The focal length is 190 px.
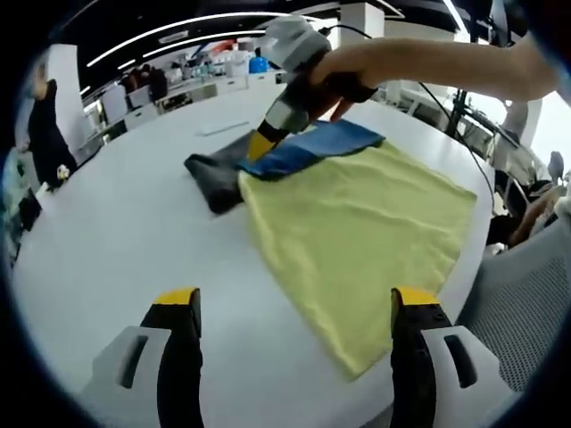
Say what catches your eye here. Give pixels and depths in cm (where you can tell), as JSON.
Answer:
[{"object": "grey mesh chair", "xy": [526, 312]}, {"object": "dark grey sleeve", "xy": [214, 169], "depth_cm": 28.0}, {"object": "white table", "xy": [116, 232]}, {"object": "blue sleeve", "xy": [312, 148], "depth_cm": 32.3}]

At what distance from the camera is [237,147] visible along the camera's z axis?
13.56 inches

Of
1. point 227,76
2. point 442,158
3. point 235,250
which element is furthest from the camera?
point 227,76

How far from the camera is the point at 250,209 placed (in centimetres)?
24.0

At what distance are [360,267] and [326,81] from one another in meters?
0.204

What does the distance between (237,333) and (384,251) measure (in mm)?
174

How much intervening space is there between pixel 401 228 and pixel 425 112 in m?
2.629

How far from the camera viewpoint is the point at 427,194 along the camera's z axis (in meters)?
0.256

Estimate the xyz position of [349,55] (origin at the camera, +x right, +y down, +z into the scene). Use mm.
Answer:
(57, -161, 140)

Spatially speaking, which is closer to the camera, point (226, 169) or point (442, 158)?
point (226, 169)

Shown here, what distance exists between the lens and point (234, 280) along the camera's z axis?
178 millimetres

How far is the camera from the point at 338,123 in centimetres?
41.7

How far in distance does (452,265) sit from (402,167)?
20.7cm

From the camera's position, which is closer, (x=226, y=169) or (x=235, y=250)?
(x=235, y=250)

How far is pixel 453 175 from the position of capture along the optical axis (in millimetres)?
302

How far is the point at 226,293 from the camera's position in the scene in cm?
16.7

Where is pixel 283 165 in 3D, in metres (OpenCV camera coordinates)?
(-0.016, -0.072, 0.287)

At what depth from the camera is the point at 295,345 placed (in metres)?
0.131
